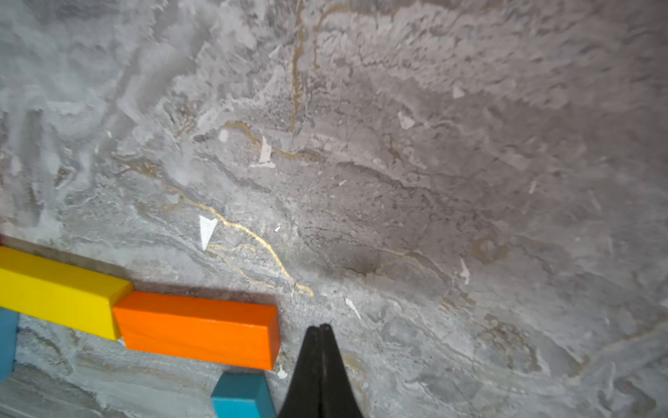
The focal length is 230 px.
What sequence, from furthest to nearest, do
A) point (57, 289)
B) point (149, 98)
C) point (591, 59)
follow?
point (57, 289), point (149, 98), point (591, 59)

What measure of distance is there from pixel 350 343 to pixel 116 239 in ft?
0.46

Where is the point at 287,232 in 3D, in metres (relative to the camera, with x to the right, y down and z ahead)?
(-0.016, 0.012, 0.114)

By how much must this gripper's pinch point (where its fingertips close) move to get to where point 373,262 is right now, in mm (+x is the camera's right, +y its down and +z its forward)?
(24, -26, 16)

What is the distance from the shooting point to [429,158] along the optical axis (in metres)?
0.09

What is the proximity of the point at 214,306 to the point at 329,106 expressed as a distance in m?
0.11

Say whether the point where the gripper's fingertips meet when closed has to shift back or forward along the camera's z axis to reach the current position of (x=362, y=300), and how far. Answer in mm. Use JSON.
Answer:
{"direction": "forward", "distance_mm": 23}

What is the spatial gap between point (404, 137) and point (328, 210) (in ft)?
0.14

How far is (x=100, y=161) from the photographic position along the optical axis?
0.386 feet

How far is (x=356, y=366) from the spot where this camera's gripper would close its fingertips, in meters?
0.05

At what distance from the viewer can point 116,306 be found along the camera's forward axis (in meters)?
0.13

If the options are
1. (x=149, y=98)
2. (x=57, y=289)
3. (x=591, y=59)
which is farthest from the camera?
(x=57, y=289)

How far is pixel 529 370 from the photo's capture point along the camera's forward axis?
11.6cm

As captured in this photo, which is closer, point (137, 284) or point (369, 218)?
point (369, 218)

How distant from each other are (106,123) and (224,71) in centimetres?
6.5

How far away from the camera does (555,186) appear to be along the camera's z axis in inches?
3.56

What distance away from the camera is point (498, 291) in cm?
10.6

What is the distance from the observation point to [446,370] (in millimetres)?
124

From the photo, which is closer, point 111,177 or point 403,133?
point 403,133

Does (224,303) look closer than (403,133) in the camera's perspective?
No

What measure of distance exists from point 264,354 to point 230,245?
0.182 ft

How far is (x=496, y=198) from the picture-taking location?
0.311ft

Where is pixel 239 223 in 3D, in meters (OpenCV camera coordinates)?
(-0.040, 0.008, 0.116)

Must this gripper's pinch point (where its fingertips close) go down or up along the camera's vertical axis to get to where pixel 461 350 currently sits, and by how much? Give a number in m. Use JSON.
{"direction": "down", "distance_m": 0.018}

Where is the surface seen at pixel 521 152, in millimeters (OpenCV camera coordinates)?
(76, -19, 89)

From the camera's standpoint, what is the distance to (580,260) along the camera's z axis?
9.7cm

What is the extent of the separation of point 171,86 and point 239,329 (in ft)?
0.36
